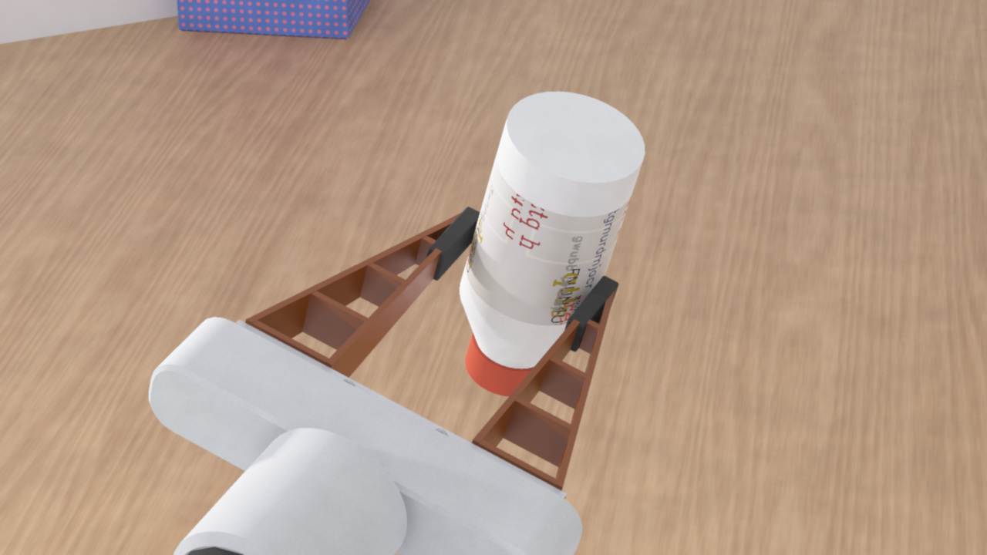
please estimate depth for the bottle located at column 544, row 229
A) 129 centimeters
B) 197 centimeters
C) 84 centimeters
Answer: C
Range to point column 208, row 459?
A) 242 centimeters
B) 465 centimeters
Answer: A
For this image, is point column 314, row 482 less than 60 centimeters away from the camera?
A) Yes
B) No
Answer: B
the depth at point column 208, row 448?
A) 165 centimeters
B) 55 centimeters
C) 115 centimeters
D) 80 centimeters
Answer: D
